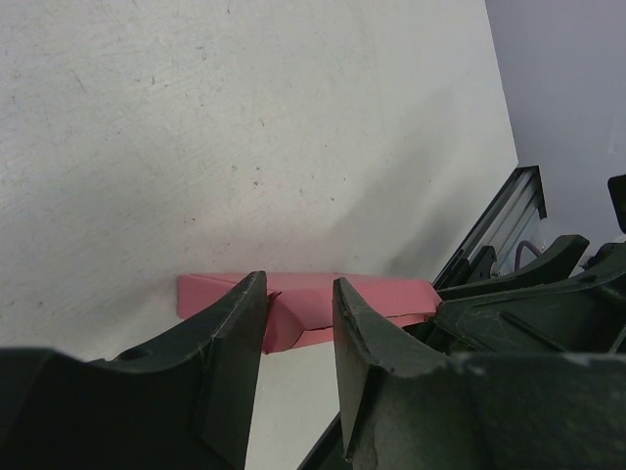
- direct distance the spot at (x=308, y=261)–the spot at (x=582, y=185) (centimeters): 52
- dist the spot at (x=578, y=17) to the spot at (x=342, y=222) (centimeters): 44
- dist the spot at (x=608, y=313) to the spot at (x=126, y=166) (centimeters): 26
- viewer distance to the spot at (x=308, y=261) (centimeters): 28
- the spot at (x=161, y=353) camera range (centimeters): 7
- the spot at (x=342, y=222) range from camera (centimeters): 30
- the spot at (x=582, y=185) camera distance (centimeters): 57
